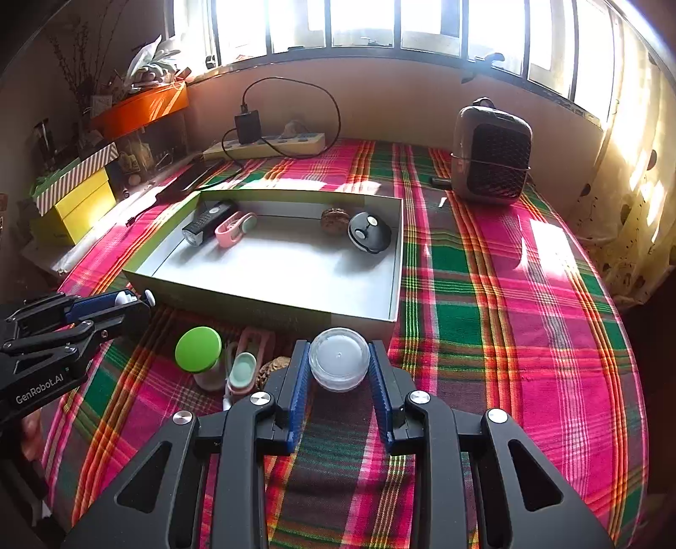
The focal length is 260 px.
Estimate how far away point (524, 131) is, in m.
0.223
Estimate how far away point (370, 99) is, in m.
0.439
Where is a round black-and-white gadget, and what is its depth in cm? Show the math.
Position in the image: (369, 232)
Edge pixels: (353, 216), (385, 249)
Span in pixels = √((385 − 353)² + (249 − 216)²) = 46 px
Physical span ≈ 4.2 cm
Distance = focal length × physical span / span in pixels = 260 × 4.2 / 46 = 23.7 cm
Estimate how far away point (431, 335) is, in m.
0.173
